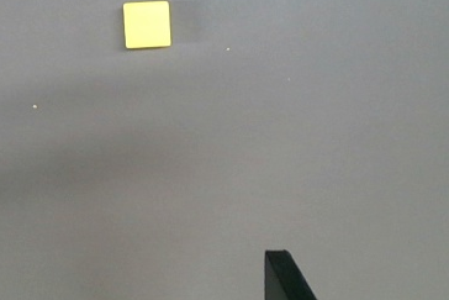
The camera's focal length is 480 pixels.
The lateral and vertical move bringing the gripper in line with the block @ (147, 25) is 0.5 centimeters right and 8.5 centimeters up.
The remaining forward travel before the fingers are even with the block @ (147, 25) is 37.4 centimeters.
